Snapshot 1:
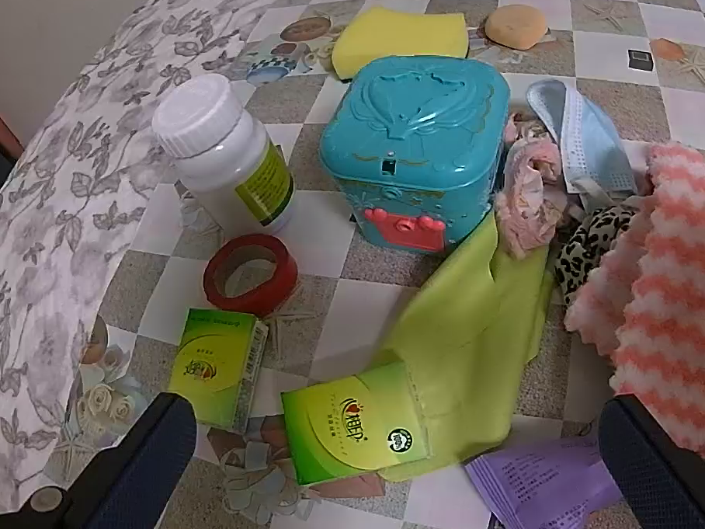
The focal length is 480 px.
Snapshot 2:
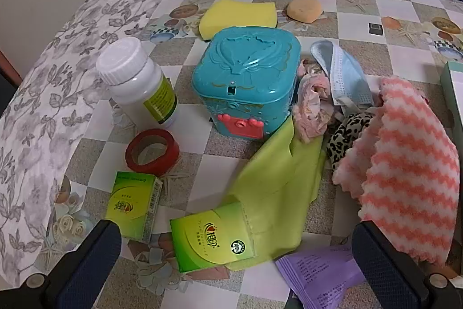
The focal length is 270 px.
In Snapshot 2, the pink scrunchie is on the right.
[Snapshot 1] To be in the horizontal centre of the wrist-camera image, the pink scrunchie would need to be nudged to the left.
